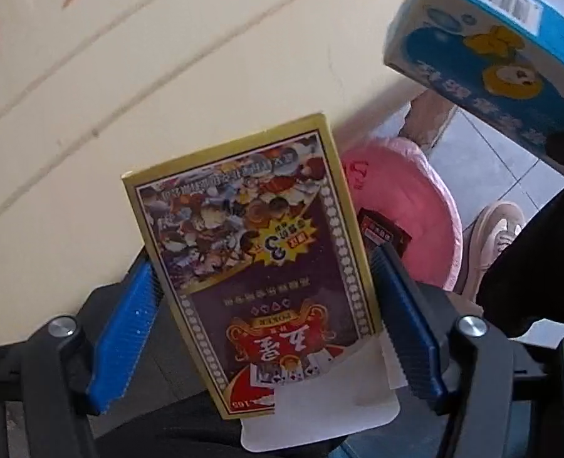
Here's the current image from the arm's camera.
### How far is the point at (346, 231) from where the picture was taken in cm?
10 cm

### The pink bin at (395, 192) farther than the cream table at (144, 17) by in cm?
23 cm

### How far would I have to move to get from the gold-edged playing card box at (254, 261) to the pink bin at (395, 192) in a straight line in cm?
47 cm

